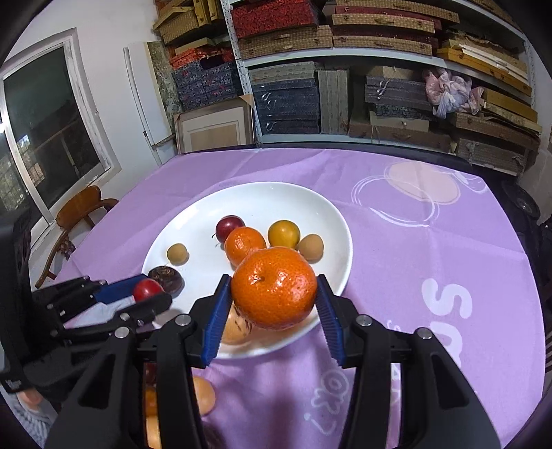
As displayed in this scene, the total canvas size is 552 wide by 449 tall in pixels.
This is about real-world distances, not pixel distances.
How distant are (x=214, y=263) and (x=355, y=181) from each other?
274 millimetres

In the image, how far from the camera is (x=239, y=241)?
8.82 inches

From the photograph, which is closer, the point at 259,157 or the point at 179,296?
the point at 179,296

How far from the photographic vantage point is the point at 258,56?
90.8 centimetres

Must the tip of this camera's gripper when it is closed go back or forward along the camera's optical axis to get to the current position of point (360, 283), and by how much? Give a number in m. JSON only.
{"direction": "forward", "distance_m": 0.078}

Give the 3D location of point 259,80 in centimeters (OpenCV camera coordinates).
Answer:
(-8.1, -88.1, 104.9)

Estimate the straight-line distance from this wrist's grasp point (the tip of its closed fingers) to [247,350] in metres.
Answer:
0.068

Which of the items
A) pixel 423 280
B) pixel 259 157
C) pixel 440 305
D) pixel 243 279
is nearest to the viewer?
pixel 243 279

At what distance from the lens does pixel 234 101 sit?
110.8 cm

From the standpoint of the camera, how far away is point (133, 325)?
4.49 inches

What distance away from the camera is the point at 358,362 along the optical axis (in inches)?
2.33

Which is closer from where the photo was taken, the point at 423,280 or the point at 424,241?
the point at 423,280

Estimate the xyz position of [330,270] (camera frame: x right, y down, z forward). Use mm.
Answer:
(60, 45, 212)

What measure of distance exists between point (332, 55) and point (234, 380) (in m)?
1.260

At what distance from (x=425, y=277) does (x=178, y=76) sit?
1.780 meters

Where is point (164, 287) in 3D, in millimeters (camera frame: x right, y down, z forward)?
(-122, 68, 211)

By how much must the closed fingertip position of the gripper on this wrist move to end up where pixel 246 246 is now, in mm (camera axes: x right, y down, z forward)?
(-29, -17, 93)

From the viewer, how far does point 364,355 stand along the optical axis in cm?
5.6

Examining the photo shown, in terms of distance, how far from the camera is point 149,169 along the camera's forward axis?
4.271ft

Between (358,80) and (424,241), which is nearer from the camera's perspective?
(424,241)

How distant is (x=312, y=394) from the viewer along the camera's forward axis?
5.43 inches

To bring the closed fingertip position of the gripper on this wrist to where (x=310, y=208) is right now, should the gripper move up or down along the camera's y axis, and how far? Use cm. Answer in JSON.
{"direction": "up", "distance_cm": 6.2}

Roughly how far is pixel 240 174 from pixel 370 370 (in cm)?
44.4

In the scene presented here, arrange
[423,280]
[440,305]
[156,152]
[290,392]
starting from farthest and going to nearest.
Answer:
[156,152] → [423,280] → [440,305] → [290,392]

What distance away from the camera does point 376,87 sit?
83.6 cm

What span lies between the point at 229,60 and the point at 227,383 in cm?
160.3

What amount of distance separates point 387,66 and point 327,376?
1.283m
